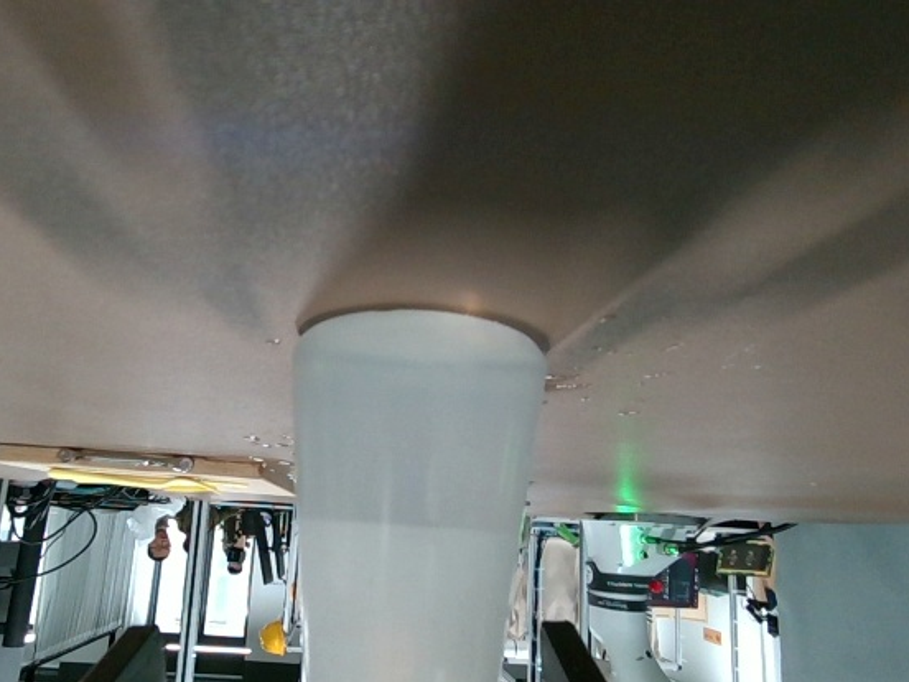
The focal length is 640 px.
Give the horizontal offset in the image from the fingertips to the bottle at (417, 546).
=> 1.6 centimeters right.
